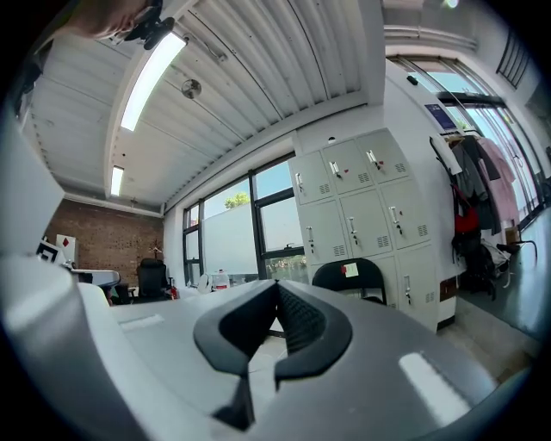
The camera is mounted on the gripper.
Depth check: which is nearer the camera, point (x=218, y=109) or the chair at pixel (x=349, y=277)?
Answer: chair at pixel (x=349, y=277)
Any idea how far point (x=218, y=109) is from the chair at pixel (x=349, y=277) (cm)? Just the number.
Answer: 223.0
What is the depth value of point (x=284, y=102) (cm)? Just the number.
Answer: 139.8
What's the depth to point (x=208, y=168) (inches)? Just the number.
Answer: 91.3
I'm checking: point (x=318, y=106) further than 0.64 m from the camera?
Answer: Yep
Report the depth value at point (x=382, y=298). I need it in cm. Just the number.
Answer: 57.1
